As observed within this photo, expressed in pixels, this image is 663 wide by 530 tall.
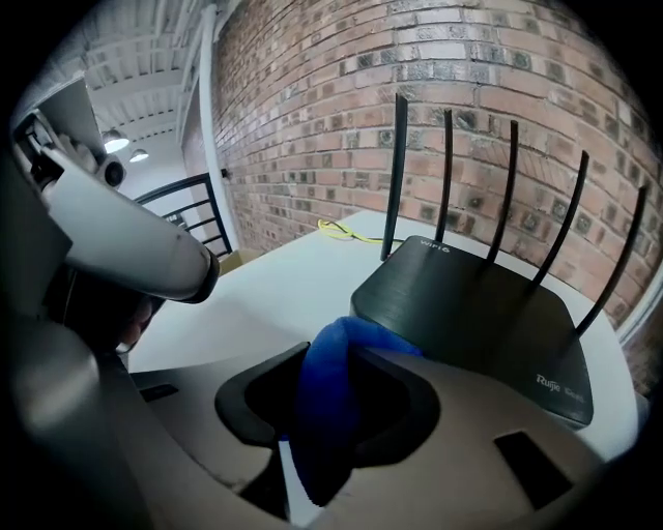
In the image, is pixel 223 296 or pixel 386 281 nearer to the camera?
pixel 386 281

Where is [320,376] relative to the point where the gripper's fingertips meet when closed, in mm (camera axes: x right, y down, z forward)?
(0, 13, -26)

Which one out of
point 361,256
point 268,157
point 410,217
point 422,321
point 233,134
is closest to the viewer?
point 422,321

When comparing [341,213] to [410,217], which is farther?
[341,213]

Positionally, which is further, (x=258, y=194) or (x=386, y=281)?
(x=258, y=194)

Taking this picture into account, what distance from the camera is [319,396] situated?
2.97 inches

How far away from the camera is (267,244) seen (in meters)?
1.162

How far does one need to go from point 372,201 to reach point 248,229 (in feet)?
4.121

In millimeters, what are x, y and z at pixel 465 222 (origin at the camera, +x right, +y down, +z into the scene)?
(332, -105, 314)

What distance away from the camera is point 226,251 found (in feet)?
4.649

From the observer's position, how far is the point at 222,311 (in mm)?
164

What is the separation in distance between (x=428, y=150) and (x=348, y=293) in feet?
1.288

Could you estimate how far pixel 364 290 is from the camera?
129 millimetres

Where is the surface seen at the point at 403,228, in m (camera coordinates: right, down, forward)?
(0.174, -0.088, 0.358)

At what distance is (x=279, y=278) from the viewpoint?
0.704 ft

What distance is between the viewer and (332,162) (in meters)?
0.486

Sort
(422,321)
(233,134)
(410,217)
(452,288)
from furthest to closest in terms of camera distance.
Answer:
(233,134)
(410,217)
(452,288)
(422,321)

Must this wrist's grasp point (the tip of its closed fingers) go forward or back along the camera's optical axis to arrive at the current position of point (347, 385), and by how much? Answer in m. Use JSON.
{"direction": "back", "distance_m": 0.024}

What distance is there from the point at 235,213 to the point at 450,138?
1.753 metres

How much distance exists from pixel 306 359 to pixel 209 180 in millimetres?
1562

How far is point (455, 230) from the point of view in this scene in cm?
34.0

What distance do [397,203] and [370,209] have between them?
337 mm

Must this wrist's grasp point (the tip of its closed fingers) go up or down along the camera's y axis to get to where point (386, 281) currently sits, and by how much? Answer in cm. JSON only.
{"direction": "up", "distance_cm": 3.8}

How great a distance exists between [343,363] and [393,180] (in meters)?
0.181

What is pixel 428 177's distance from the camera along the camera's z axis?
328 mm

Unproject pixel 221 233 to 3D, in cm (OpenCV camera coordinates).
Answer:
(-104.7, -29.1, 128.3)

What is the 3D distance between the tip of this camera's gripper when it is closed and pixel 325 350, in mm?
16
